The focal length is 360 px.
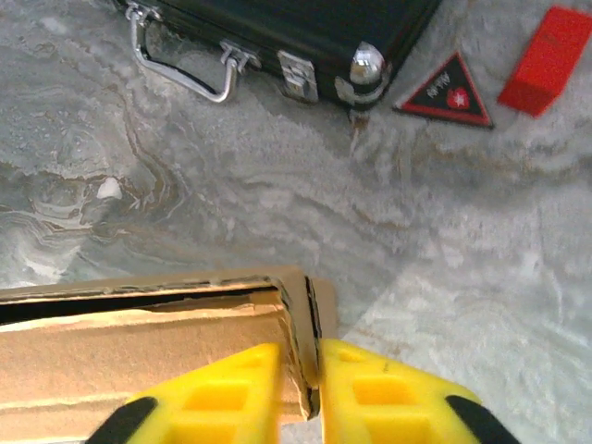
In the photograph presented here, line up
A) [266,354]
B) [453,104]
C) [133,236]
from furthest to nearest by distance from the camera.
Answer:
[133,236]
[453,104]
[266,354]

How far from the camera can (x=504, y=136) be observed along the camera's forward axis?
9.64 inches

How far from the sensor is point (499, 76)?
0.26m

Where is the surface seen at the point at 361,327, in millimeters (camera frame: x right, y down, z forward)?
(41, 67, 231)

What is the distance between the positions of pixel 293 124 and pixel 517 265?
179 millimetres

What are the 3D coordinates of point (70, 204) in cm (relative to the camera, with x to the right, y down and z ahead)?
(-17.9, -1.4, 28.3)

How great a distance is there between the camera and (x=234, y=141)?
274 mm

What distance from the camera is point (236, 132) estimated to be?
276mm

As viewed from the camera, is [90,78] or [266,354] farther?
[90,78]

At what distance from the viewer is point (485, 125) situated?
0.24 meters

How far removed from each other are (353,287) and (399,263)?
0.110ft

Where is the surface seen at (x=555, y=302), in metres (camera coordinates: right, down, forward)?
(0.157, 0.049, 0.217)

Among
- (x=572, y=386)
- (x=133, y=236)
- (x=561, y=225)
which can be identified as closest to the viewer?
(x=572, y=386)

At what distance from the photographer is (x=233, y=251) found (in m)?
0.26

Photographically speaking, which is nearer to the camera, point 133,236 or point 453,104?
point 453,104

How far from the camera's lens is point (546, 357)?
21.2 centimetres

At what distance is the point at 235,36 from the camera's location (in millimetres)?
243

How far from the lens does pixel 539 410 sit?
206 millimetres

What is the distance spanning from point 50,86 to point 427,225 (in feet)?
1.10

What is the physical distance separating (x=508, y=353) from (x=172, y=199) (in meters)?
0.25

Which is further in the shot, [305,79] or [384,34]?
[305,79]

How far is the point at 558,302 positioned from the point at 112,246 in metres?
0.30

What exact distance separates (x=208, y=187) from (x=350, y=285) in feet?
0.41
